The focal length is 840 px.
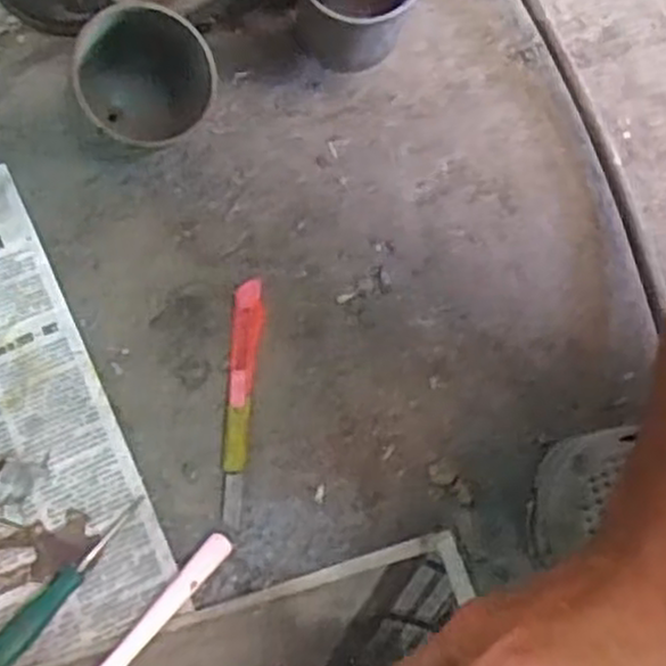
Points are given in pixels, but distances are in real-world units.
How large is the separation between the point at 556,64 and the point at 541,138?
89 mm

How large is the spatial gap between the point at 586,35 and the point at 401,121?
0.204 meters

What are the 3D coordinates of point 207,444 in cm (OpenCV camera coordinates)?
(-7.5, 6.7, 50.4)

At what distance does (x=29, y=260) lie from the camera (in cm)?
54.1

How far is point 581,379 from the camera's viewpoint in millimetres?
549

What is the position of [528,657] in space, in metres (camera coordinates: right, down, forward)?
(0.068, 0.113, 0.299)

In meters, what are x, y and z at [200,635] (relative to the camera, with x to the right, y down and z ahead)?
(-0.071, 0.163, 0.453)

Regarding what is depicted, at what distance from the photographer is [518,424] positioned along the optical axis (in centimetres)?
53.1

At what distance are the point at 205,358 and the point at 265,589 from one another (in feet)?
0.475

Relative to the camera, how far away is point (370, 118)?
0.648 m

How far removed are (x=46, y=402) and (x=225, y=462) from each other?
116 millimetres

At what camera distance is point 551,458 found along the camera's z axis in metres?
0.497

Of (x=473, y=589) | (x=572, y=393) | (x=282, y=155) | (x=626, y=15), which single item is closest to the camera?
(x=473, y=589)

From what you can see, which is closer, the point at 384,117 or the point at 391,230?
the point at 391,230

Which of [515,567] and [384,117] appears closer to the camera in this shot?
[515,567]

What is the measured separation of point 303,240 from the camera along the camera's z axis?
1.894ft

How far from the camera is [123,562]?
18.30 inches

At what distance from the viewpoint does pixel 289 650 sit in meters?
0.456

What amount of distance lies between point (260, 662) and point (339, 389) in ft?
0.539

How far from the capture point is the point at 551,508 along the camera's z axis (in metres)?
0.479

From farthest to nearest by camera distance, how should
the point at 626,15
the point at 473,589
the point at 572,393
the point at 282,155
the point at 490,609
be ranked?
the point at 626,15 > the point at 282,155 > the point at 572,393 > the point at 473,589 > the point at 490,609

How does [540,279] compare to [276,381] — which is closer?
[276,381]

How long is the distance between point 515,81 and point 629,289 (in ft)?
0.698
